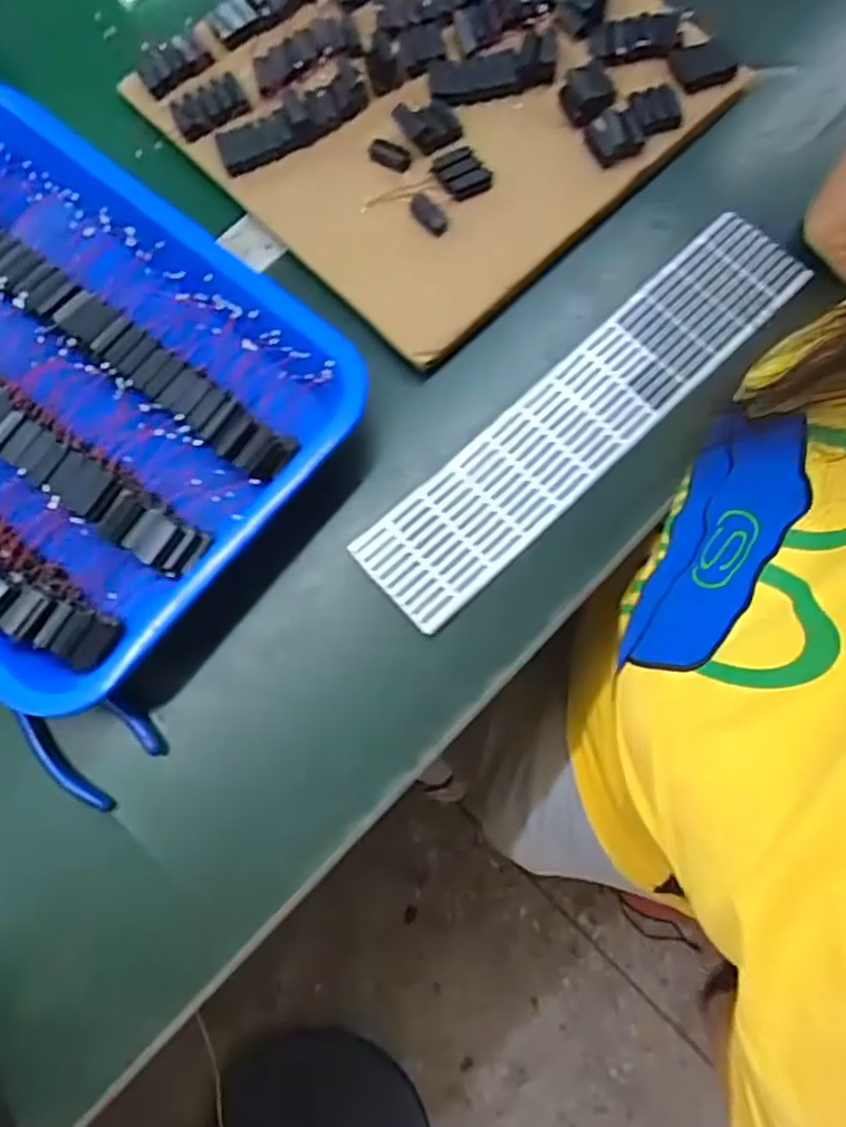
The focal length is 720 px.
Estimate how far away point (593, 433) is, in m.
0.44
